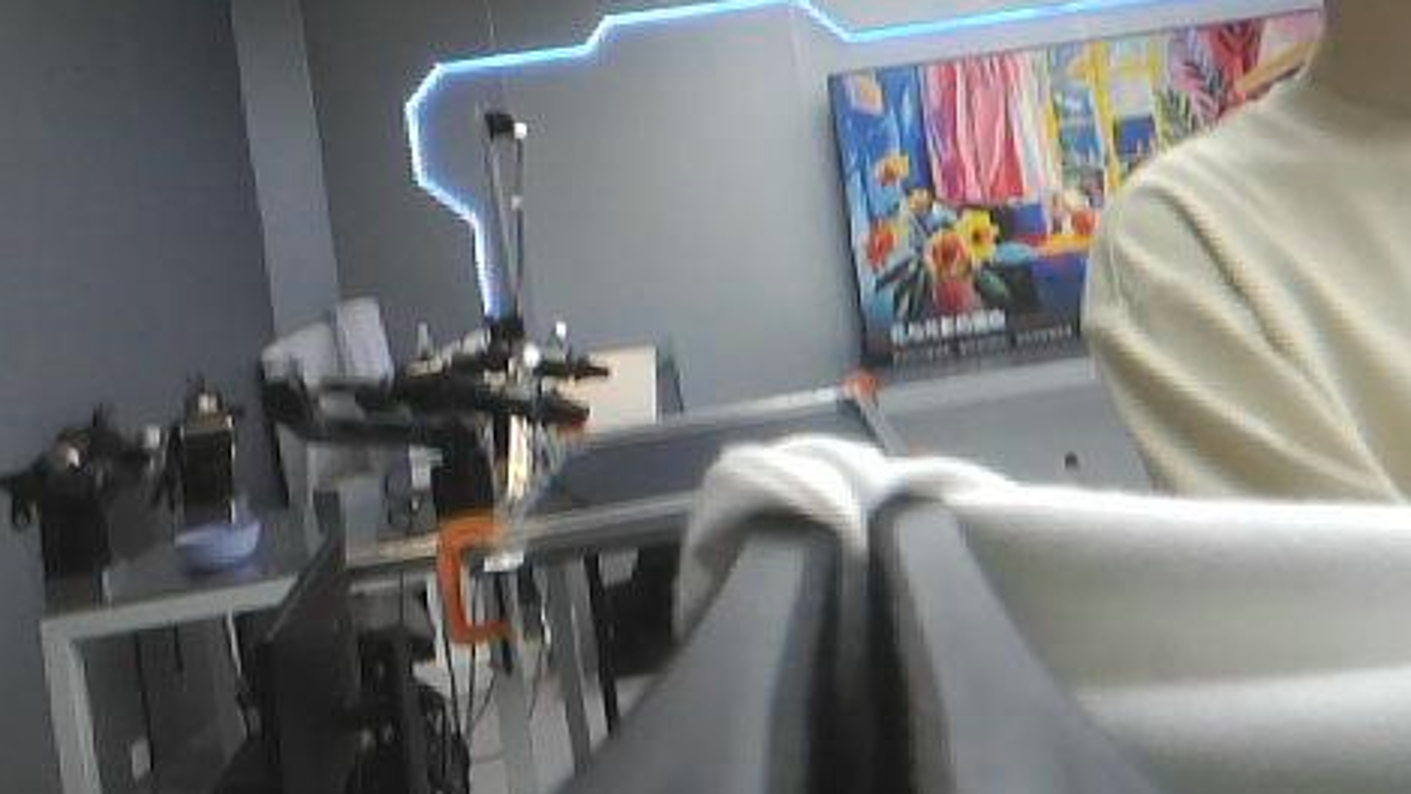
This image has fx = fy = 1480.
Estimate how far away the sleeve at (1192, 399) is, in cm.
71.8
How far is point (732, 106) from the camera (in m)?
5.088
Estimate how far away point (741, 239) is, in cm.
504.7
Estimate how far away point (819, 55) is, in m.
5.188
